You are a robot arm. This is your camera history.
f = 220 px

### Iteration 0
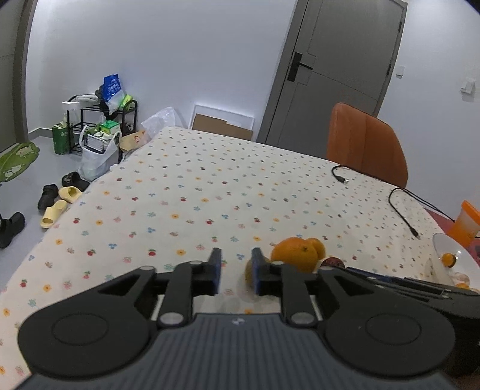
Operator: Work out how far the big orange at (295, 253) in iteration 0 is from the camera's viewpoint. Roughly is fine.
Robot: 18 centimetres
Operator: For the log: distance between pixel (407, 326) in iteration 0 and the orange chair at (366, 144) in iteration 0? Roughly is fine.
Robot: 76 centimetres

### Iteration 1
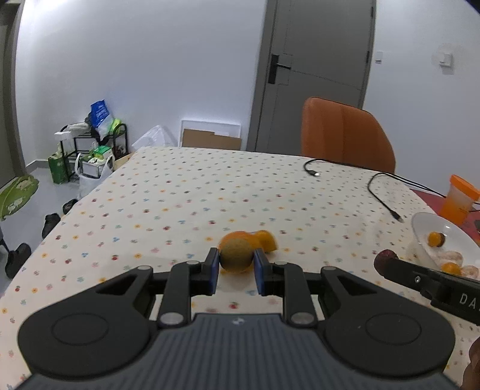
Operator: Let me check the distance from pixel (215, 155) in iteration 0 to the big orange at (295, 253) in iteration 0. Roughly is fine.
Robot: 25 centimetres
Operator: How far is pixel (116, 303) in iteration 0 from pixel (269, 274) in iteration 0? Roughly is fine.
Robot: 7 centimetres
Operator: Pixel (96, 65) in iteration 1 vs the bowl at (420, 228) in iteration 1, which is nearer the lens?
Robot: The bowl at (420, 228) in iteration 1
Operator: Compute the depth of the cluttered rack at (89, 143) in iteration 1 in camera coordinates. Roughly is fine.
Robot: 162 centimetres
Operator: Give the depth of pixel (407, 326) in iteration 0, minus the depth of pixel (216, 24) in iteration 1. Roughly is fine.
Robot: -117 centimetres
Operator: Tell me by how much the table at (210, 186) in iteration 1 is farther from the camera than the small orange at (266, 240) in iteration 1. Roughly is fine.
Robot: 12 centimetres
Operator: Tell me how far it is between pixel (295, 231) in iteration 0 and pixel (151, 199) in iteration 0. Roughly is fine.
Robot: 17 centimetres
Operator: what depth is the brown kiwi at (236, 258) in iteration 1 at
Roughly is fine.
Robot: 14 centimetres
